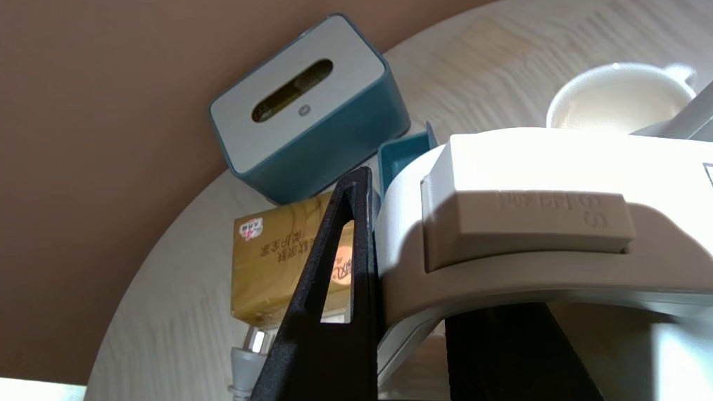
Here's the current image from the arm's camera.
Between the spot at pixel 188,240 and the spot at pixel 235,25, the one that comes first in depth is the spot at pixel 235,25.
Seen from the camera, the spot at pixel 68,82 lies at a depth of 40.2 cm.
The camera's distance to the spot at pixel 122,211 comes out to 52.4 cm.
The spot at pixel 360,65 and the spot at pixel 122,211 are 31.9 cm apart.
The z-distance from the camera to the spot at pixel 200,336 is 48.3 cm.
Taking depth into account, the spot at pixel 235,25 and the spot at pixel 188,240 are 25.0 cm apart.
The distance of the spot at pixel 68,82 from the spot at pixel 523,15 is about 45.0 cm.
